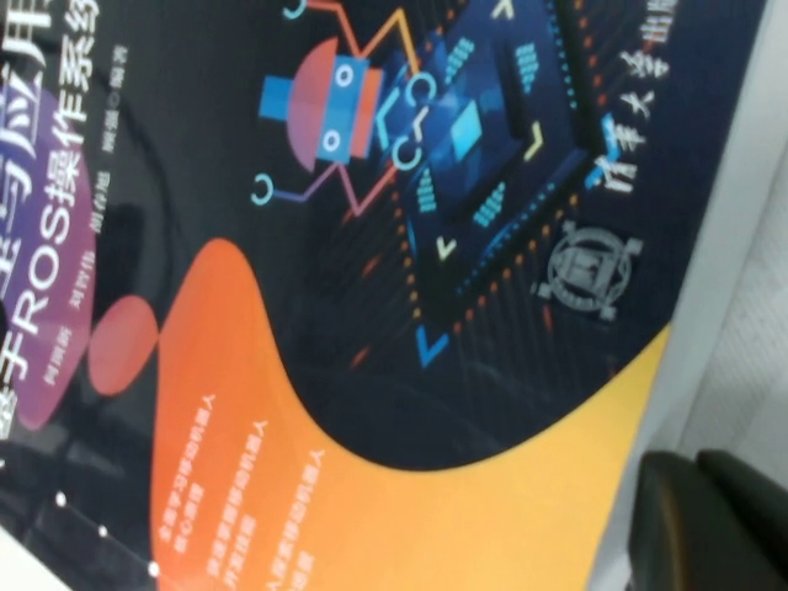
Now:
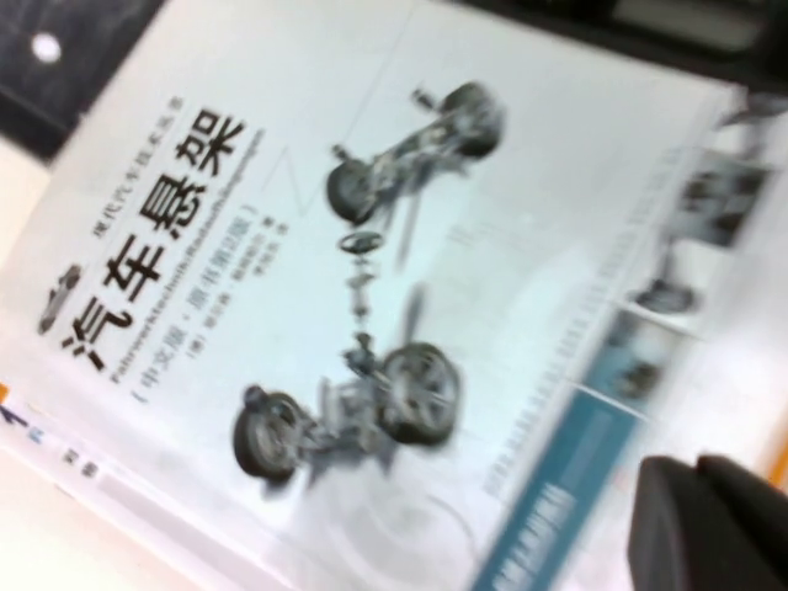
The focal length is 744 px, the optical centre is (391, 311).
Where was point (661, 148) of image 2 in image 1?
out of view
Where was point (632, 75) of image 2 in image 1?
out of view
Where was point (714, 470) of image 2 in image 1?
on the gripper
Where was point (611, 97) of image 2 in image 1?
out of view
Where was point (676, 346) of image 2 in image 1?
out of view
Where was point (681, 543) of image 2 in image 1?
on the gripper
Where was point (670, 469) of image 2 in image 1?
on the gripper
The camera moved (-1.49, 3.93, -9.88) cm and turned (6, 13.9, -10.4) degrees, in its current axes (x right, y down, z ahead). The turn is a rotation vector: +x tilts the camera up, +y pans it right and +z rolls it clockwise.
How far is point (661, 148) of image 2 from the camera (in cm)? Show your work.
Same point in image 1: out of view, so can't triangulate
Depth: about 22.4 cm
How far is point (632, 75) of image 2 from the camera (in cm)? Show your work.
Same point in image 1: out of view, so can't triangulate
Depth: about 23.3 cm
